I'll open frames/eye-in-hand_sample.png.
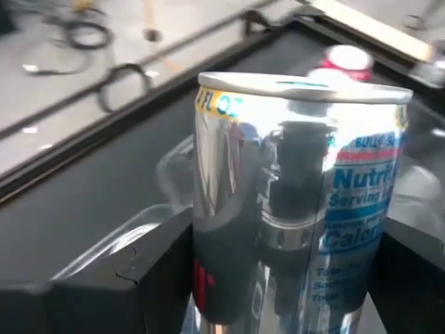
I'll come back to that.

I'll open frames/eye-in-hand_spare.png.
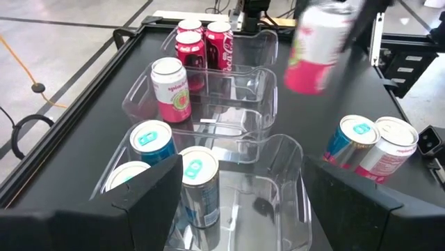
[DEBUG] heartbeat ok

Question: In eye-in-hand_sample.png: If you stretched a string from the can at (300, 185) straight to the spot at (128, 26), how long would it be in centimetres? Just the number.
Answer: 239.3

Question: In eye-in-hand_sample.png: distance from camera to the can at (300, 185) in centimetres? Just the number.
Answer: 6.6

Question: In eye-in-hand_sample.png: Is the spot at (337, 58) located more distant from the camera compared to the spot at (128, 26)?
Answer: no

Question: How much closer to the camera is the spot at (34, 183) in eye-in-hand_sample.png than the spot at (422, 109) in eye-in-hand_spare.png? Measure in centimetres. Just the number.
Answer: 128.9

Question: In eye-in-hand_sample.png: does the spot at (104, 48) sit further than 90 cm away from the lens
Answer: yes

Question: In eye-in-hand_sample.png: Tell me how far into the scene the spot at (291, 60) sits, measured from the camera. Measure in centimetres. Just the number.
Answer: 60.0

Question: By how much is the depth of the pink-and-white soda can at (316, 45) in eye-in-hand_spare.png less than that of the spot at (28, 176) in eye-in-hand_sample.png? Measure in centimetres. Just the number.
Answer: 18.7

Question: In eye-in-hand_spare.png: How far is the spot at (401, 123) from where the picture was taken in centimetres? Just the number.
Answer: 31.6

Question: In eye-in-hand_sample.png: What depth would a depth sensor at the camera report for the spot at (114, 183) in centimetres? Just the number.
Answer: 42.2

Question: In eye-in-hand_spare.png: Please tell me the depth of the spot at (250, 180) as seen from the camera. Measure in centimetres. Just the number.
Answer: 39.3

